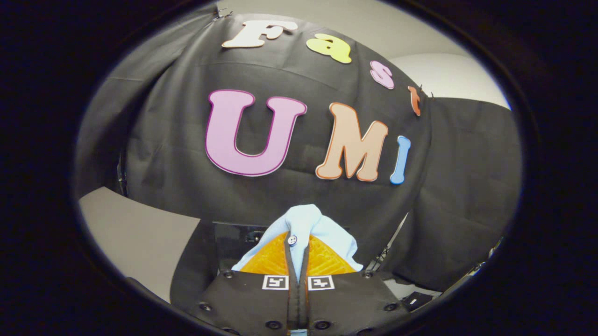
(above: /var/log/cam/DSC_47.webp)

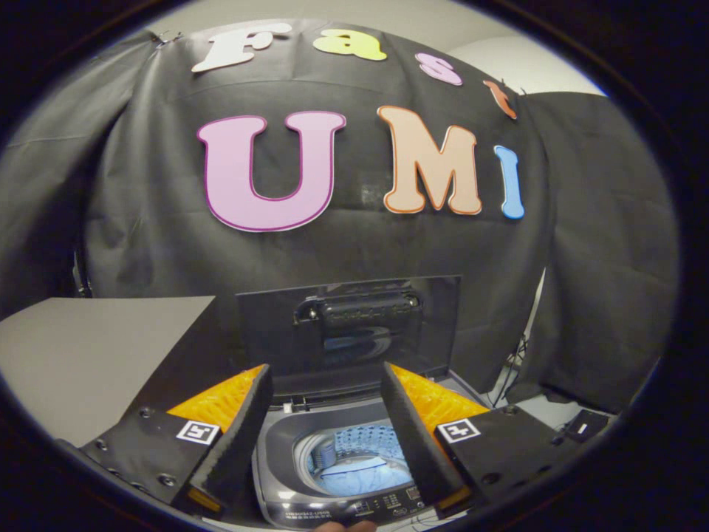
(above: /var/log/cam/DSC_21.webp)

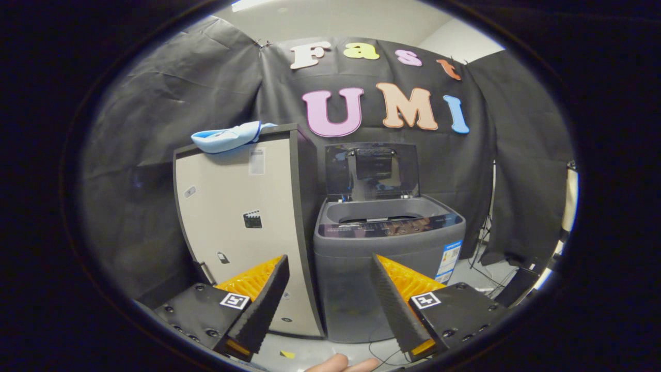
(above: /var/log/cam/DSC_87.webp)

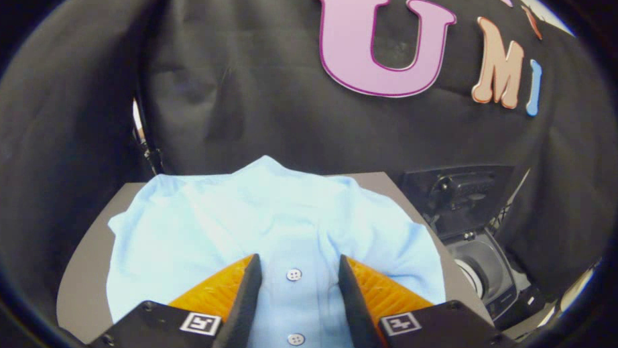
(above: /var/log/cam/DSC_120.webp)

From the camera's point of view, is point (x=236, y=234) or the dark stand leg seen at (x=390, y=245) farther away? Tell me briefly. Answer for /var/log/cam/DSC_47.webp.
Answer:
Looks like the dark stand leg seen at (x=390, y=245).
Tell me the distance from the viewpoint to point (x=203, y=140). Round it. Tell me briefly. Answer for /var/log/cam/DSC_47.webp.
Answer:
Depth: 40 cm.
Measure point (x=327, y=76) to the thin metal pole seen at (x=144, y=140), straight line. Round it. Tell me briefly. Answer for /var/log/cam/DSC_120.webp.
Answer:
It comes to 38 cm.
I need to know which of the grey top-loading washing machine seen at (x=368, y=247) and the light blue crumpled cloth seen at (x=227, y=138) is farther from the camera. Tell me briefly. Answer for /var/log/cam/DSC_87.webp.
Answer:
The grey top-loading washing machine, it's more distant.
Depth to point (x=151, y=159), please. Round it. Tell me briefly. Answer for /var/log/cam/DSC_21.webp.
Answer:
The depth is 34 cm.
